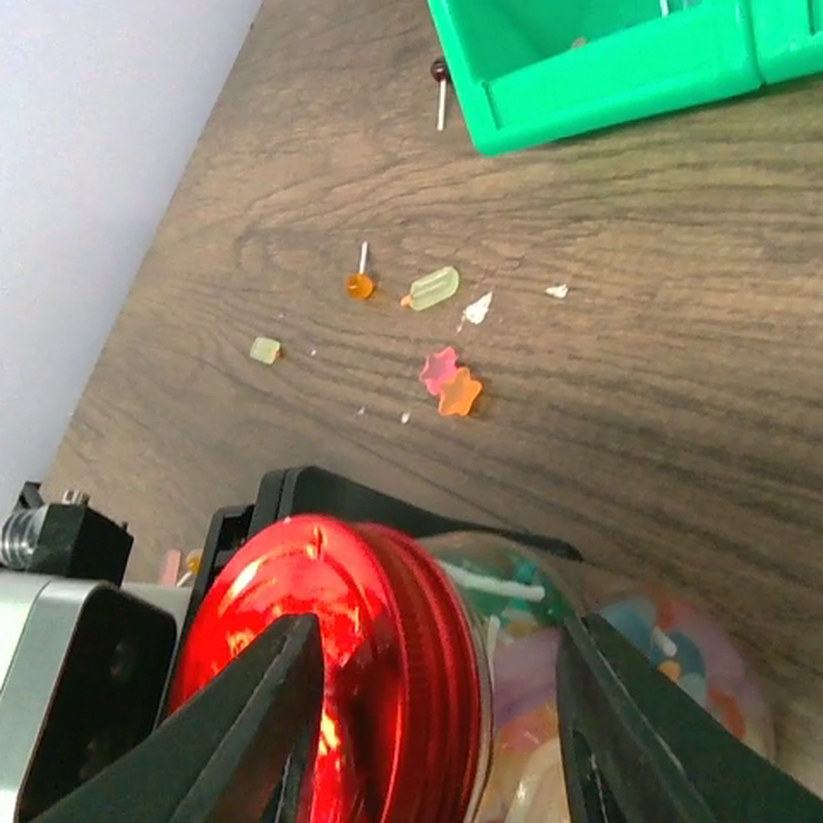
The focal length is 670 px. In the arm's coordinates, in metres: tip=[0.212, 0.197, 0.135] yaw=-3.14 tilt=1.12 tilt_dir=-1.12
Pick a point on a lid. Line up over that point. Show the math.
Lid: pixel (398, 753)
Where the gripper would land: (438, 652)
Gap right in the image ~ -0.001 m
Gap up in the image ~ -0.013 m
Image right, in the arm's axes = (cos(yaw), sin(yaw)) = (cos(-3.14), sin(-3.14)) = (-1.000, -0.002)
Image up, in the arm's axes = (-sin(yaw), cos(yaw)) = (0.002, -1.000)
Move = gap right * image right + gap up * image up = -0.001 * (-1.000, -0.002) + (-0.013) * (0.002, -1.000) = (0.001, 0.013) m
Goal = tip + move = (0.212, 0.197) + (0.001, 0.013) = (0.213, 0.210) m
Length of the move = sqrt(0.001**2 + 0.013**2) = 0.013 m
Lined up already (within 0.02 m)? 0.013 < 0.02, so yes
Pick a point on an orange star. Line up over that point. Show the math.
Orange star: pixel (462, 390)
Where the gripper would land: (438, 652)
Gap right in the image ~ -0.089 m (as if seen from straight overhead; perspective puts the point's pixel right of the landing spot)
Gap up in the image ~ 0.129 m
Image right, in the arm's axes = (cos(yaw), sin(yaw)) = (cos(-3.14), sin(-3.14)) = (-1.000, -0.002)
Image up, in the arm's axes = (-sin(yaw), cos(yaw)) = (0.002, -1.000)
Move = gap right * image right + gap up * image up = -0.089 * (-1.000, -0.002) + 0.129 * (0.002, -1.000) = (0.089, -0.129) m
Goal = tip + move = (0.212, 0.197) + (0.089, -0.129) = (0.301, 0.068) m
Length of the move = sqrt(0.089**2 + (-0.129)**2) = 0.157 m
Lined up already (within 0.02 m)? 0.157 >= 0.02, so no
